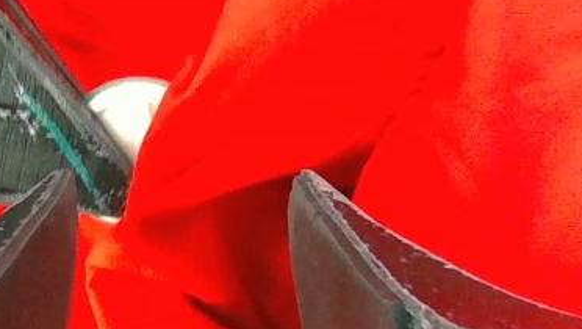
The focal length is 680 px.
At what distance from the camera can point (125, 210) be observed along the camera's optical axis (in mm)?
173

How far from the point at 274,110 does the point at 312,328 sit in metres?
0.085

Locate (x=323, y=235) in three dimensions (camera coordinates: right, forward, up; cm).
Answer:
(0.5, 11.0, -1.1)

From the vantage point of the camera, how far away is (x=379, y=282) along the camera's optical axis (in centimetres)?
8.8

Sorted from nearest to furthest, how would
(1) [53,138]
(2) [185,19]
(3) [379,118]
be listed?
(1) [53,138] < (3) [379,118] < (2) [185,19]

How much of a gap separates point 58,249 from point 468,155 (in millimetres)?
150

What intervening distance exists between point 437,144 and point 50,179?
0.135 metres

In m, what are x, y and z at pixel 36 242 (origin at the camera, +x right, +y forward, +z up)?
(-0.039, 0.100, -0.012)

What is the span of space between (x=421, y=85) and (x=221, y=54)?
0.085m

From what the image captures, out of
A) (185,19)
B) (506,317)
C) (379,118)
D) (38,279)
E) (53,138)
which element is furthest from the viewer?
(185,19)

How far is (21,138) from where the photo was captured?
15.7cm

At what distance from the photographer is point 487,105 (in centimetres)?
23.2

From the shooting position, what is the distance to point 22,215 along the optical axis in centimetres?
10.8

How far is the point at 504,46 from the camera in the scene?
23.6cm

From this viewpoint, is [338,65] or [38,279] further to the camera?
[338,65]

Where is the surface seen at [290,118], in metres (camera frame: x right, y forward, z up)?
(-0.001, 0.196, 0.013)

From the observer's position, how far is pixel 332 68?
7.96 inches

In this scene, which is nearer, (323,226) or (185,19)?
(323,226)

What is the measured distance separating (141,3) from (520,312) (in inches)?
8.90

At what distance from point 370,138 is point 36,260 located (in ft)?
0.456

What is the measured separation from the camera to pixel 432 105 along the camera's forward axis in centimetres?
23.1

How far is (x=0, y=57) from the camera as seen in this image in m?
0.147

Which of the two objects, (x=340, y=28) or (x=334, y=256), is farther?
(x=340, y=28)
